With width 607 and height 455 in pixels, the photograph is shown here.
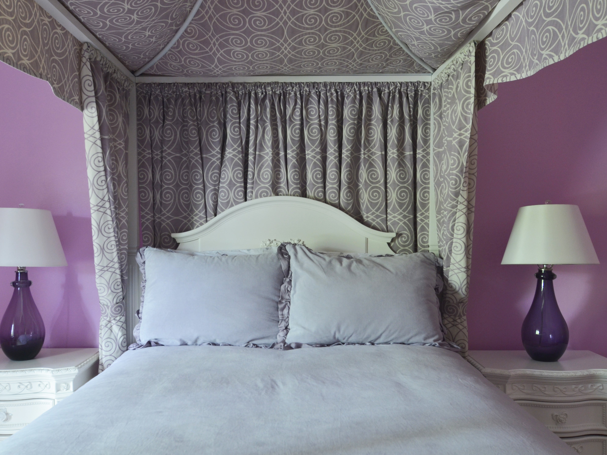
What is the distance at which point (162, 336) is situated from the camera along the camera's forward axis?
6.00ft

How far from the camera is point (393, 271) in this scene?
196 centimetres

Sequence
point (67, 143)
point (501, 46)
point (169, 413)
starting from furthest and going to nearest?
point (67, 143) > point (501, 46) > point (169, 413)

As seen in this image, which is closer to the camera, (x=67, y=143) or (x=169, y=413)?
(x=169, y=413)

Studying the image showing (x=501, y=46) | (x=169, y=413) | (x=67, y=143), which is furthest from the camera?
(x=67, y=143)

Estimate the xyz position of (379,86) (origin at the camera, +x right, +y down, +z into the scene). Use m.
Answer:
(0.43, -0.81, 2.39)

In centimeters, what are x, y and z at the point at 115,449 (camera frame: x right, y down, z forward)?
(-44, 52, 95)

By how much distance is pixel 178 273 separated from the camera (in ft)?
6.24

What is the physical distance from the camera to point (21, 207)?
6.80 feet

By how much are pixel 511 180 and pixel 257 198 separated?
57.5 inches

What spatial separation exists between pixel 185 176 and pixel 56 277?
36.3 inches

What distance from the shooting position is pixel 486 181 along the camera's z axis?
243 centimetres

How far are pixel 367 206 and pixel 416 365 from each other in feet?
3.37

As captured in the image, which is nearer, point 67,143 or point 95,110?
point 95,110

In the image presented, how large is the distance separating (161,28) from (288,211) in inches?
43.1

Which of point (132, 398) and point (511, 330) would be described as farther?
point (511, 330)

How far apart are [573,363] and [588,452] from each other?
0.40m

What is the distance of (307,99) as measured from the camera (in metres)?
2.40

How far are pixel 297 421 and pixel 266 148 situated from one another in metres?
1.59

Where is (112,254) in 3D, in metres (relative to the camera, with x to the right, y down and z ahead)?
(-0.94, 0.13, 2.00)

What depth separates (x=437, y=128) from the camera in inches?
91.5

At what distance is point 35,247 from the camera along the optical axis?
1921mm

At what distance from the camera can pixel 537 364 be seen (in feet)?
6.68
